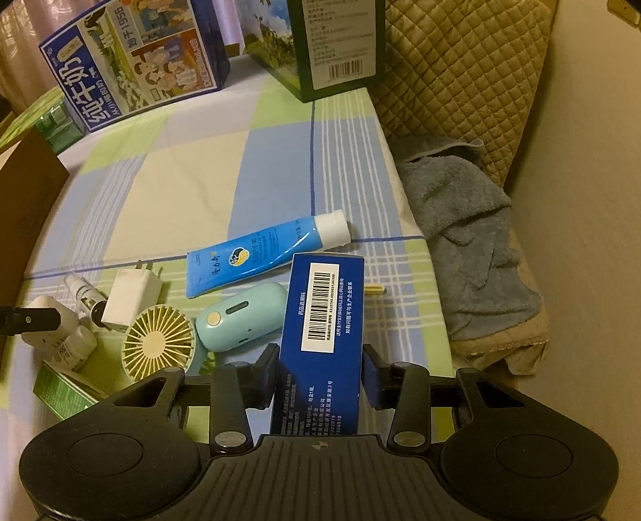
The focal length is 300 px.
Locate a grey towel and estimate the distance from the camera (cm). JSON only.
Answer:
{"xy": [471, 232], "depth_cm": 52.8}

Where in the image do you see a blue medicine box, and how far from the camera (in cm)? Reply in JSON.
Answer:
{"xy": [322, 318], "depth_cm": 12.8}

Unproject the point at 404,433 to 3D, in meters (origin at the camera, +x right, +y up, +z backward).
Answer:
(0.019, -0.038, -0.058)

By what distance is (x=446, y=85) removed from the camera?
1.589 feet

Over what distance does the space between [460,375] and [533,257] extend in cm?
78.6

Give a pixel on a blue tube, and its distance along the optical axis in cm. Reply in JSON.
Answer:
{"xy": [263, 251], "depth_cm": 23.7}

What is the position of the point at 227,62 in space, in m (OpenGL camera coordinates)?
(-0.160, 0.347, -0.434)

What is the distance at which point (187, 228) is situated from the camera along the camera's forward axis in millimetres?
271

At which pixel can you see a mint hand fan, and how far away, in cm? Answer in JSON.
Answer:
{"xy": [190, 335], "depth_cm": 18.4}

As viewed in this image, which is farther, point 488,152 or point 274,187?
point 488,152

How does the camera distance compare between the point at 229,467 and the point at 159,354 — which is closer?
the point at 229,467

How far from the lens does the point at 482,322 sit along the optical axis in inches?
19.38

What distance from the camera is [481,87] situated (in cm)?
47.5

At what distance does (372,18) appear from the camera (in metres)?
0.283

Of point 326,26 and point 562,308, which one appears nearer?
point 326,26

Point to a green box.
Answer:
(63,388)

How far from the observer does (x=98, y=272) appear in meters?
0.256

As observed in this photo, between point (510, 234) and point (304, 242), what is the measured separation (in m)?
0.545

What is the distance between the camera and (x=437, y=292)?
220 mm

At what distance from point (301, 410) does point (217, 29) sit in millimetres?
521

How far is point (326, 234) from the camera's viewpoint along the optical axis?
0.740 ft

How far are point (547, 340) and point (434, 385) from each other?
2.056ft
